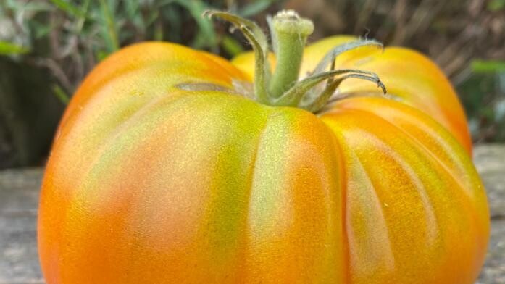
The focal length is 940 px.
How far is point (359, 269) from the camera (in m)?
0.217
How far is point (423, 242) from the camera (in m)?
0.222
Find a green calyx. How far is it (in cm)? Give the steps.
Pixel: (291, 63)
Edge pixels: (204, 14), (385, 93)
Span in the image = sqrt((385 - 204)^2 + (93 - 14)^2) = 197 px
True span ≈ 5.0 cm
Depth = focal length * true span / span in the image = 940 * 5.0 / 197 = 23.9 cm
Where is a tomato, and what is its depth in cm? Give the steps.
Pixel: (257, 217)
Edge pixels: (38, 228), (487, 209)
Span in the image = sqrt((487 - 38)^2 + (228 - 209)^2) = 449 px
True span ≈ 10.5 cm
Depth = focal length * true span / span in the image = 940 * 10.5 / 449 = 22.0 cm
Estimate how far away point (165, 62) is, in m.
0.238
